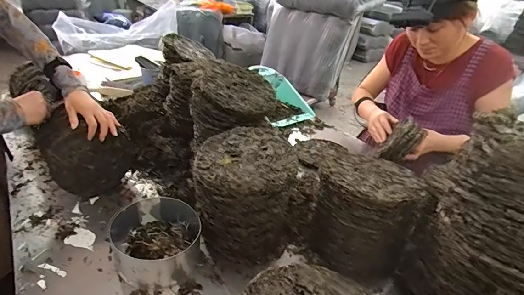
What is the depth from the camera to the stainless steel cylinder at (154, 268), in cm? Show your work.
Edge pixels: (154, 197), (154, 290)
Real size across the view ≈ 20.5 cm
Size in the image = 290 - 197 = 93 px
Focal length ≈ 320 px
Distance = focal length × real size / size in the image = 320 × 20.5 / 93 = 70.5 cm
